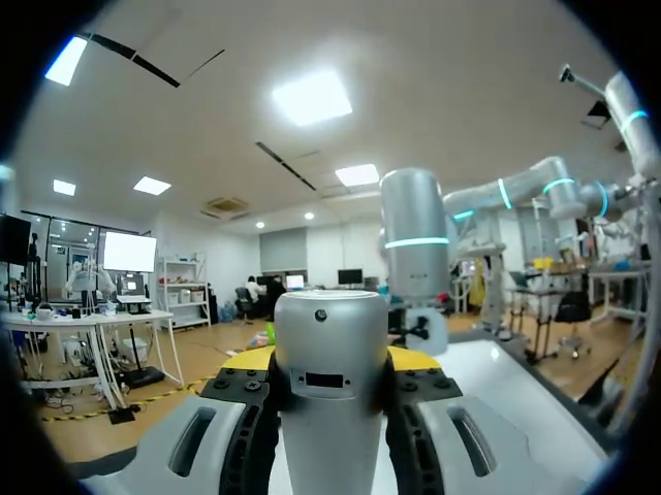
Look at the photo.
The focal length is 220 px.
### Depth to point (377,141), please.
8.1 feet.

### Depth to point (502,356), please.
1.4 feet.

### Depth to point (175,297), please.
11.5 feet.

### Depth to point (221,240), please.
16.5 feet.

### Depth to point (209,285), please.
14.9 feet.

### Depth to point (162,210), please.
12.0 feet.

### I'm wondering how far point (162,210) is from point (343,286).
14.6 feet.

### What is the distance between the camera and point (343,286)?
15.6 feet.

